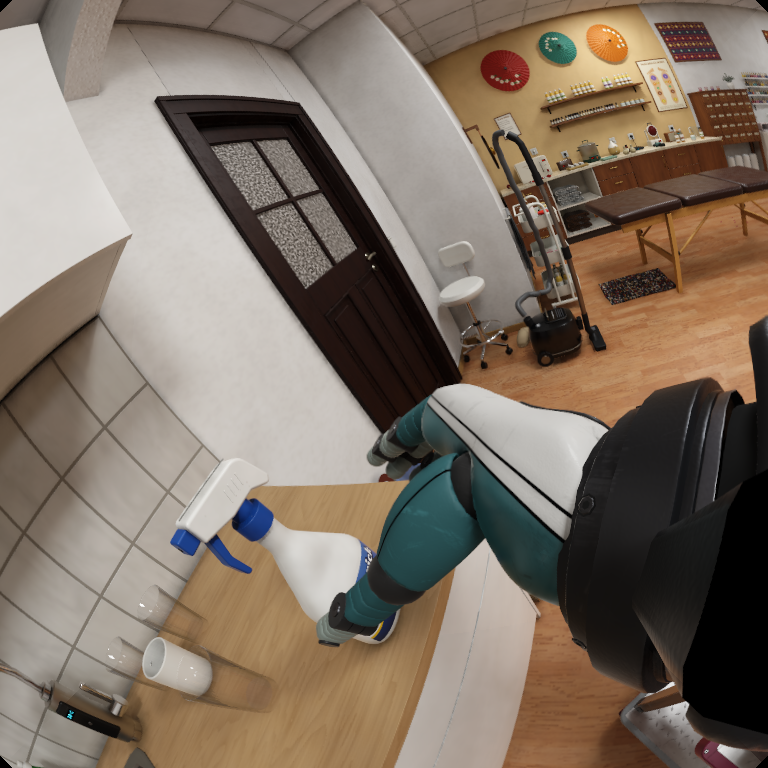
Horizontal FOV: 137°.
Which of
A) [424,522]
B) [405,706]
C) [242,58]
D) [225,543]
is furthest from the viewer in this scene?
[242,58]

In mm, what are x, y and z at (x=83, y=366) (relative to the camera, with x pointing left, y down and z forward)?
(632, -37, 468)

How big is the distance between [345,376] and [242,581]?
0.816 meters

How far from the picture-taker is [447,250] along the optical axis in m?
2.097

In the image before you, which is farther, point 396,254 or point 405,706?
point 396,254

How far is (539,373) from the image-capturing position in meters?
1.864

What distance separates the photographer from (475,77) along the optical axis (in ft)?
8.288

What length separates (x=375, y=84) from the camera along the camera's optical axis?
148.7 centimetres

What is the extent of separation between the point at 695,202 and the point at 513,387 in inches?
73.74

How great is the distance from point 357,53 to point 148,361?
91.21 inches

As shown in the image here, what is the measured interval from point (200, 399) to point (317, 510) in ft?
1.392

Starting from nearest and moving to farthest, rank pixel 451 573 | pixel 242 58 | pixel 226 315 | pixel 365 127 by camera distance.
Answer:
pixel 451 573, pixel 226 315, pixel 242 58, pixel 365 127

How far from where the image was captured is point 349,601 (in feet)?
0.340

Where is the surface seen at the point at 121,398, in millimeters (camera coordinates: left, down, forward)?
(569, 31, 536)

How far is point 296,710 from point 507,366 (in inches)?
84.91

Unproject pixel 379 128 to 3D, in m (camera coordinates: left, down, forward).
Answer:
(0.030, -1.731, 1.704)

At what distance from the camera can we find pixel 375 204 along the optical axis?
72.19 inches

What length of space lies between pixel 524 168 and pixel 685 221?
79.57 inches

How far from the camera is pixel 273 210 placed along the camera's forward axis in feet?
3.917

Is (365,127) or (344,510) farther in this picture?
(365,127)

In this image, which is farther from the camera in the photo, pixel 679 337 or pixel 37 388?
pixel 679 337

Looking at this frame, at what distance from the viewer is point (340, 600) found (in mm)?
111

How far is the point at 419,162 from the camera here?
1803mm
